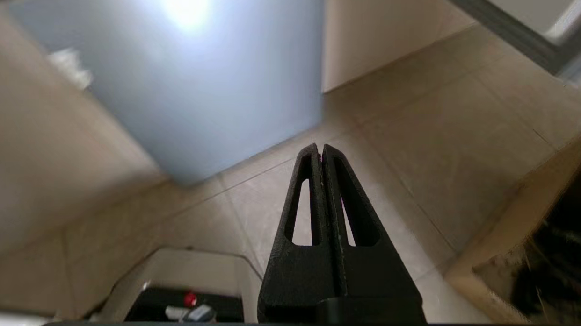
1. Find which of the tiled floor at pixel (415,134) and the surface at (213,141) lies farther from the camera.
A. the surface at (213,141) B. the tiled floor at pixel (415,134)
B.
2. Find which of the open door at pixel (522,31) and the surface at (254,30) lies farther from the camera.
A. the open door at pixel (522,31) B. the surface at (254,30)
B.
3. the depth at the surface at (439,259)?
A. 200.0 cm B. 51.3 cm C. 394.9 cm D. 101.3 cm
D.
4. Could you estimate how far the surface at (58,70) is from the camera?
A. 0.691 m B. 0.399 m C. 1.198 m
A.
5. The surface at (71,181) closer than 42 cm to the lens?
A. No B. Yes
A.
